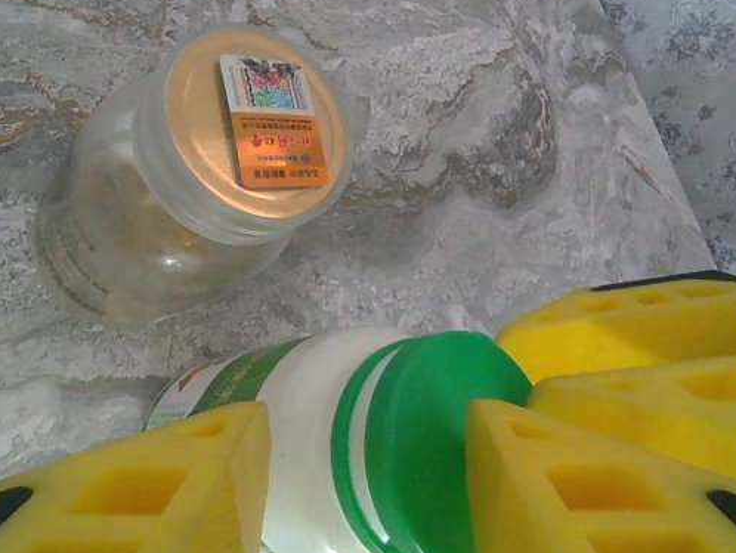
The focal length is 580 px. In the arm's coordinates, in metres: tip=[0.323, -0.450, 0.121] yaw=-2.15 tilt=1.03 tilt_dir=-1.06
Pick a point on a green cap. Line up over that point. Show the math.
Green cap: at (432, 436)
Where the gripper would land: (365, 433)
Error right in the image ≈ 0.007 m
Error up in the image ≈ -0.001 m
Image right, in the arm's axes = (cos(yaw), sin(yaw)) = (cos(-2.15), sin(-2.15)) = (-0.547, -0.837)
Image up, in the arm's axes = (-sin(yaw), cos(yaw)) = (0.837, -0.547)
Move = error right × image right + error up × image up = 0.007 × (-0.547, -0.837) + (-0.001) × (0.837, -0.547) = (-0.005, -0.005) m
New position = tip + move = (0.323, -0.450) + (-0.005, -0.005) = (0.318, -0.455) m
Length of the move = √((-0.005)² + (-0.005)²) = 0.007 m
Lined up before moving (within 0.02 m)? 0.007 < 0.02, so yes
